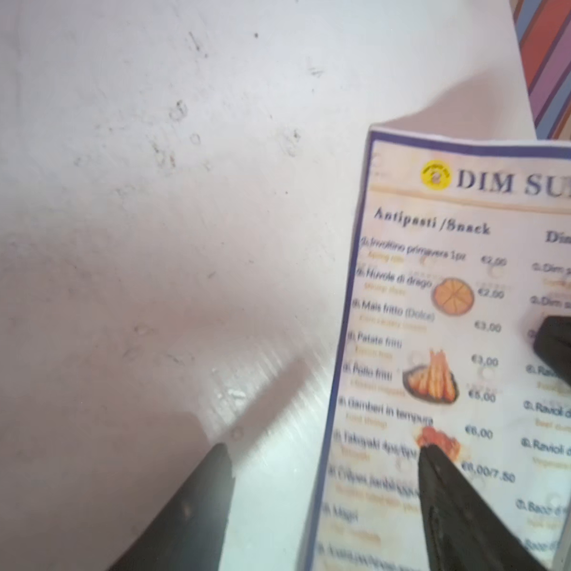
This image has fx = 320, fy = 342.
From the fingertips, how would one move along the gripper's axes to arrive at the small menu?
A. 7.8cm left, then 4.2cm down, then 7.4cm forward B. 7.8cm left, then 4.2cm up, then 7.4cm forward C. 7.8cm right, then 4.2cm down, then 7.4cm forward D. 7.8cm right, then 4.2cm up, then 7.4cm forward
D
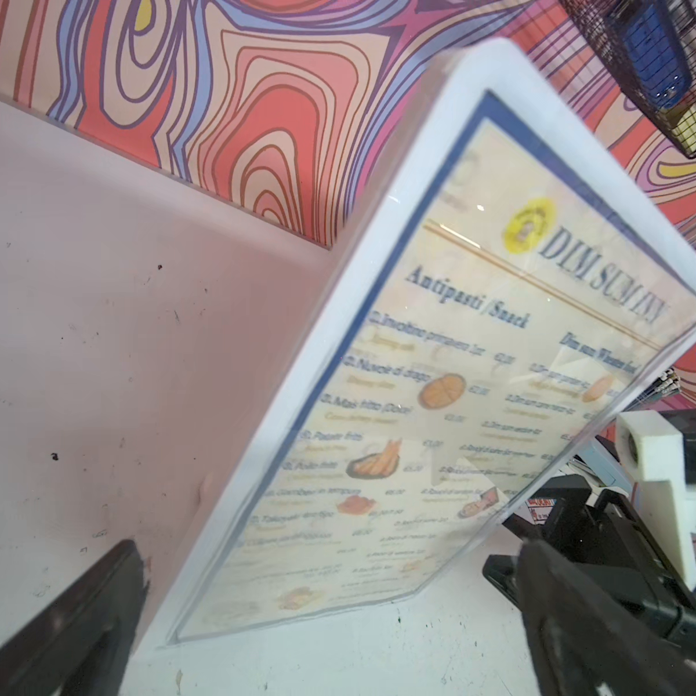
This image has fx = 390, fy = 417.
From the fingertips, how would one move along the gripper's axes to arrive at the small DIM SUM INN menu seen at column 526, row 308?
A. 8.0cm left, then 3.0cm down, then 8.1cm forward B. 8.0cm right, then 3.0cm up, then 8.1cm forward C. 8.0cm right, then 3.0cm down, then 8.1cm forward D. 8.0cm left, then 3.0cm up, then 8.1cm forward
B
